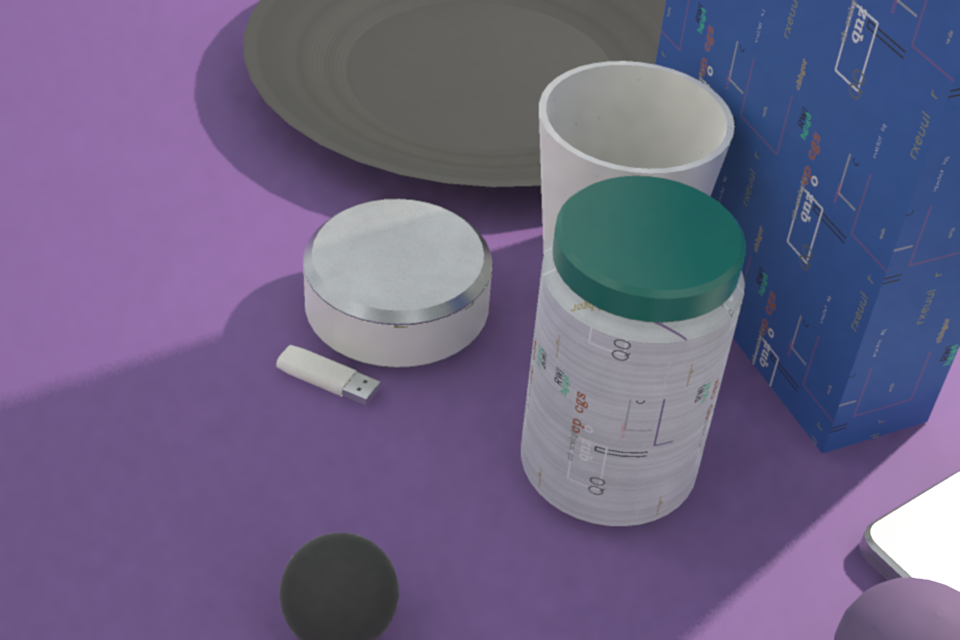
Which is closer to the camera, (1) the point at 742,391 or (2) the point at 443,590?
(2) the point at 443,590

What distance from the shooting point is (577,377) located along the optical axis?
0.478 m

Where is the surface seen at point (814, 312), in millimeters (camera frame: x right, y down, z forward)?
(138, -3, 547)

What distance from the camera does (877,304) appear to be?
0.508 m

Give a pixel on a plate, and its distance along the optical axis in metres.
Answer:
(435, 75), 0.757 metres

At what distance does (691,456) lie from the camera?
1.683 ft

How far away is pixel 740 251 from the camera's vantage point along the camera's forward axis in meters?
0.463

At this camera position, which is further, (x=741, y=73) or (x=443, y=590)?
(x=741, y=73)

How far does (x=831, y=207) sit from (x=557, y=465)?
14.7cm

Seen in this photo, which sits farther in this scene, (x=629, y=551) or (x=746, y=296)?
(x=746, y=296)

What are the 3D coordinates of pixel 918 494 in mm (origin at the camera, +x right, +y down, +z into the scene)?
(179, 71, 540)

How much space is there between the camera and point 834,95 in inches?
19.72

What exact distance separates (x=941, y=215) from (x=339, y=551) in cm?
25.0

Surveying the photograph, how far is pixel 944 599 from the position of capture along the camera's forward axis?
17.57 inches

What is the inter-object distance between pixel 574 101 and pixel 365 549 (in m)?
0.229

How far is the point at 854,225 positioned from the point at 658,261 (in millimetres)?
98

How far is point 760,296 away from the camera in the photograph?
1.916 ft

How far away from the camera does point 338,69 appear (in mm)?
754

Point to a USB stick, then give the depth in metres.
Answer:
(328, 374), 0.574 metres
